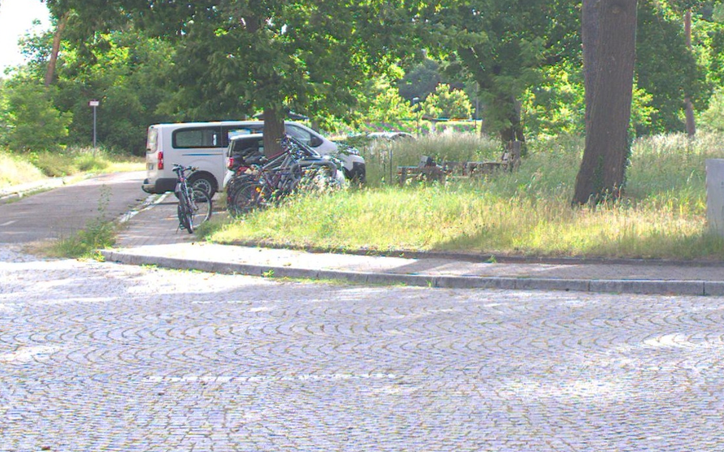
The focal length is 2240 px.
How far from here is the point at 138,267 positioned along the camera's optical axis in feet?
87.8

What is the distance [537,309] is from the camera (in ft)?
60.4

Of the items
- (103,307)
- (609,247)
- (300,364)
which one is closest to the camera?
(300,364)

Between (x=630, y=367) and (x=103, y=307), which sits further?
(x=103, y=307)

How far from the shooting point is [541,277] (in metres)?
22.6

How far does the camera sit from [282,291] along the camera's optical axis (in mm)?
21486

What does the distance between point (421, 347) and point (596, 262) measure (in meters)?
8.87

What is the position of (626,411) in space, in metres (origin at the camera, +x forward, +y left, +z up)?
(12.06, -1.42, -0.99)

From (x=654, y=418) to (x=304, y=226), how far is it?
1827cm

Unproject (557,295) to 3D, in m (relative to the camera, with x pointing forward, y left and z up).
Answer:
(20.69, -1.80, -0.65)

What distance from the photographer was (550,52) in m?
62.8

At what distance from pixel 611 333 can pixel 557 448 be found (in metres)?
5.63

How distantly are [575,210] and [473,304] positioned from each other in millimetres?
12326

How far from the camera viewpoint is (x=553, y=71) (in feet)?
205

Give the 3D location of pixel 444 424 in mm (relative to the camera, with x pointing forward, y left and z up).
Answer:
(11747, -429, -1027)

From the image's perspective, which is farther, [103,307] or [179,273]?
[179,273]

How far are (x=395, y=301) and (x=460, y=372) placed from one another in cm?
583

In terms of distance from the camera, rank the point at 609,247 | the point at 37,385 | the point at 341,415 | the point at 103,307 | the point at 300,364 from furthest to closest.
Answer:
the point at 609,247 → the point at 103,307 → the point at 300,364 → the point at 37,385 → the point at 341,415

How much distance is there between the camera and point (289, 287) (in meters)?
22.5

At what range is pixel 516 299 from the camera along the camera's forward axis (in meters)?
20.2

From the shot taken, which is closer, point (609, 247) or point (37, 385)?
point (37, 385)

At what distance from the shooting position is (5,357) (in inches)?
603

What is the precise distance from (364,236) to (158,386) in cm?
1399
